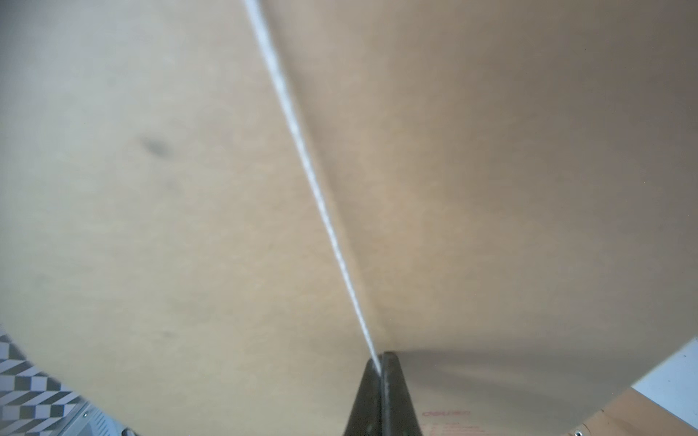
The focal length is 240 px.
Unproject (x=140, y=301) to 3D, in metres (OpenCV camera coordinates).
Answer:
(-0.067, 0.021, 0.073)

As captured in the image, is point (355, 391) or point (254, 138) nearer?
point (254, 138)

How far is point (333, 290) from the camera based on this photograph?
0.071m

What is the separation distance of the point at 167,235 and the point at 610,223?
4.24 inches

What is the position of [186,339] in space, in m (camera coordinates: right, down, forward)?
(-0.061, 0.036, 0.083)

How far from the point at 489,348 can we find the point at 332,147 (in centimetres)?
8.2

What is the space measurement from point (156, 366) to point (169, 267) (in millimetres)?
54

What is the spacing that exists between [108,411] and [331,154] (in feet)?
0.507

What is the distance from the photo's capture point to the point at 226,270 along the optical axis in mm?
67

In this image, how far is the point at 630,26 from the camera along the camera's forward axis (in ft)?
0.130

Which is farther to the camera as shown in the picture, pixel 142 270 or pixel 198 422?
pixel 198 422

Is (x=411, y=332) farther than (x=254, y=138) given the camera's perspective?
Yes

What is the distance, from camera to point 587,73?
1.68 inches

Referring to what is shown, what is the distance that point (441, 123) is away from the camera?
0.047m

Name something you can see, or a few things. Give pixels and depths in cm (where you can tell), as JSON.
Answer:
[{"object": "bag", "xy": [151, 188], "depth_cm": 5.3}, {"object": "string", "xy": [302, 151]}]

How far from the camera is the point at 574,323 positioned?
0.255 ft

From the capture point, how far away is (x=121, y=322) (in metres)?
0.078

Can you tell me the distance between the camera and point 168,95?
44mm
